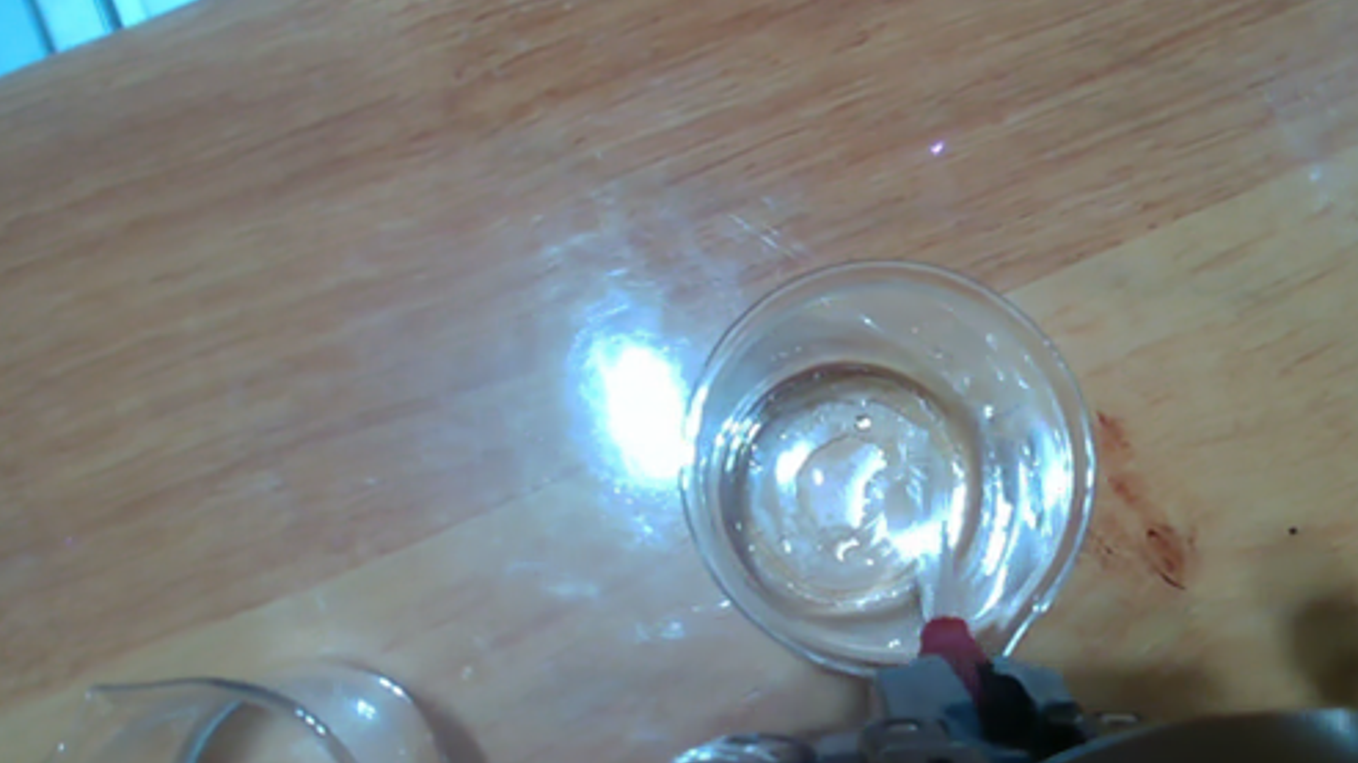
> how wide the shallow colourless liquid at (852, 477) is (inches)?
2.7 inches.
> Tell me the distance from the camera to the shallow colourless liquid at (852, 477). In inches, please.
13.3 inches.
